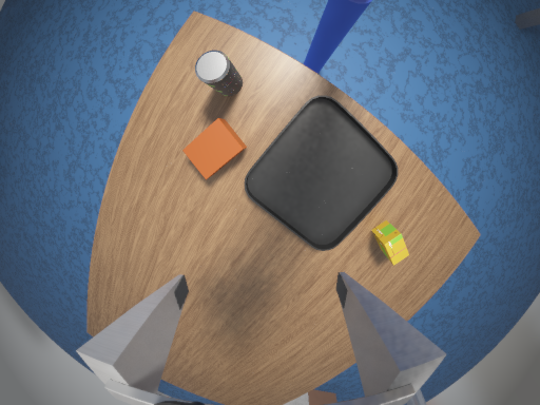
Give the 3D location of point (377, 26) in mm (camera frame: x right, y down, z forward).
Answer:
(572, -939, 853)

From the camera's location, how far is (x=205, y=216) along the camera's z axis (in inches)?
19.19

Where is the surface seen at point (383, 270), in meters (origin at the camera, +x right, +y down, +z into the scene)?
(0.295, 0.177, 0.518)

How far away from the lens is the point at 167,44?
91.9 centimetres

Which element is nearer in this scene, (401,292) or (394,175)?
(394,175)

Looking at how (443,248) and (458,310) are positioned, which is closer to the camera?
(443,248)

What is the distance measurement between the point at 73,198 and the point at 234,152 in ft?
5.252

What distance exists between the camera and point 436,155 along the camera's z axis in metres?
1.049

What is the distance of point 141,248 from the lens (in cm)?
52.2

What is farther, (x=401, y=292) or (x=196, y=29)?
(x=401, y=292)

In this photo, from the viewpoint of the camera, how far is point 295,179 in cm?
45.3

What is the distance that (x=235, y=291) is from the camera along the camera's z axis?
54.8 cm

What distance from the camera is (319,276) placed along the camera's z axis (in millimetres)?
526

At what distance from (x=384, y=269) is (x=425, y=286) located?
191mm

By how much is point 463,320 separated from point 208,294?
2.528 meters

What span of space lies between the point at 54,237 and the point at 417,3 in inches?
126.88

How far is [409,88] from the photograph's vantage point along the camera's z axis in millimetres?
947
